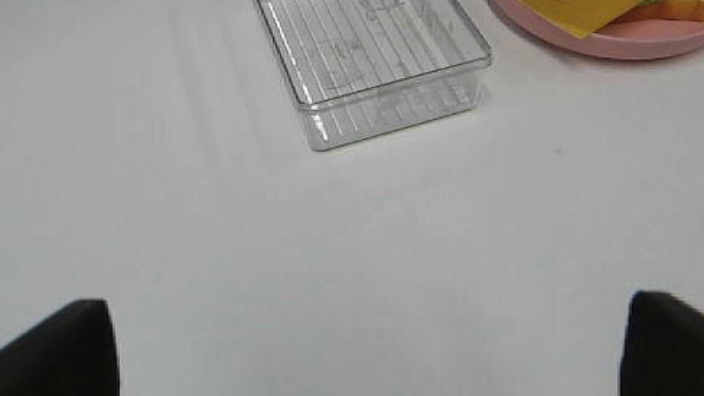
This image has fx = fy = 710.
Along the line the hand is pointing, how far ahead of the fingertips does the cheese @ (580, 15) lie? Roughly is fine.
Around 42 cm.

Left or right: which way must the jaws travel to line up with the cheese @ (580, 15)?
Right.

